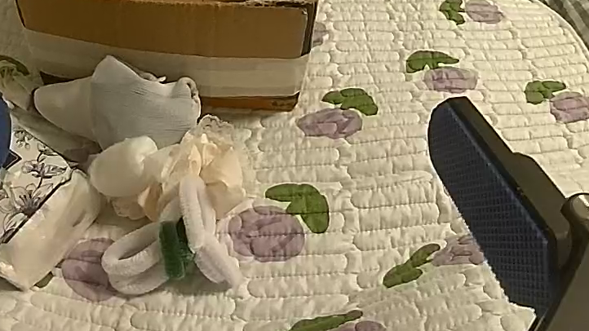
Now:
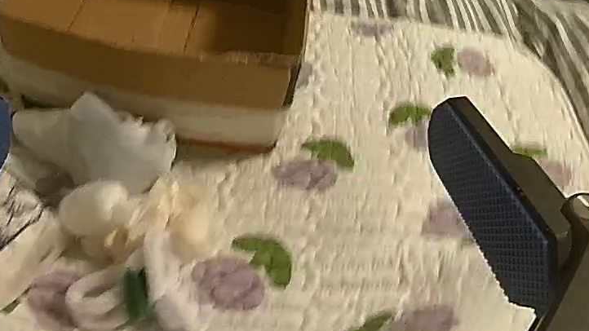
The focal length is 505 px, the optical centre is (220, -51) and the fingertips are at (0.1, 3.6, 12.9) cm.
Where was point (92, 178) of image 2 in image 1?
[120, 139]
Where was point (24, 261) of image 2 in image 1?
[56, 227]
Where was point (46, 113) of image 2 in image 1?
[66, 86]
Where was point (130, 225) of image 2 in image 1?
[163, 176]
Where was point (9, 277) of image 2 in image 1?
[41, 246]
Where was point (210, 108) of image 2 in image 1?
[231, 62]
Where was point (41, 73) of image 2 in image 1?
[60, 44]
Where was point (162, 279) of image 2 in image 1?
[200, 229]
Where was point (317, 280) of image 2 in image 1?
[356, 222]
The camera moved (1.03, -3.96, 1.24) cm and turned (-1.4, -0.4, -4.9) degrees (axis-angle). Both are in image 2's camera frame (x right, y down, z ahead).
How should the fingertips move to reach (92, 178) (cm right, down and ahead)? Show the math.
Same point in image 1: (120, 139)
Lens distortion: too large to triangulate
Depth ≈ 29.8 cm
Right of the camera ≈ -8.4 cm
Down from the camera ≈ 15.0 cm
Offset = (right, down, depth) - fingertips = (-8.4, 15.0, 29.8) - (0.1, 3.6, 12.9) = (-8.5, 11.4, 16.9) cm
Between the fingers? no
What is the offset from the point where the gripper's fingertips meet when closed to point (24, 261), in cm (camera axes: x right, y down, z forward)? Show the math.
Same point in image 1: (56, 227)
Lens distortion: too large to triangulate
Depth ≈ 24.1 cm
Right of the camera ≈ -11.7 cm
Down from the camera ≈ 18.6 cm
Offset = (right, down, depth) - fingertips = (-11.7, 18.6, 24.1) - (0.1, 3.6, 12.9) = (-11.8, 15.0, 11.2) cm
Between the fingers? no
